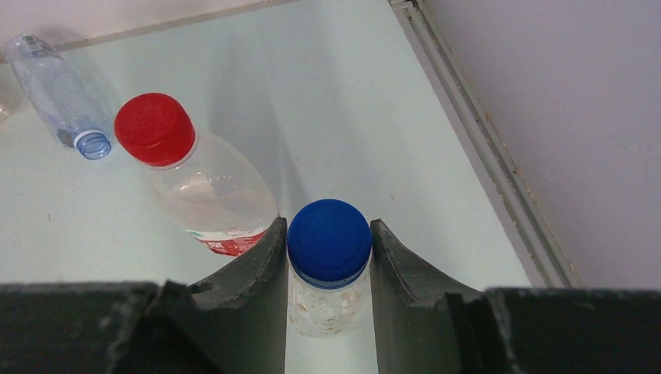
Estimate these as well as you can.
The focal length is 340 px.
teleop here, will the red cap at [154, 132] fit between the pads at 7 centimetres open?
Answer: yes
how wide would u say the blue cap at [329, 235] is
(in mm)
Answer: 29 millimetres
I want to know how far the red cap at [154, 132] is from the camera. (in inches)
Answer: 5.7 inches
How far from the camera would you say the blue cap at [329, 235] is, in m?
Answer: 0.117 metres
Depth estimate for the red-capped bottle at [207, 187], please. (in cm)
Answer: 20.5 centimetres
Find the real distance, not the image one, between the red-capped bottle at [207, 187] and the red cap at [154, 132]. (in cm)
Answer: 6.4 centimetres
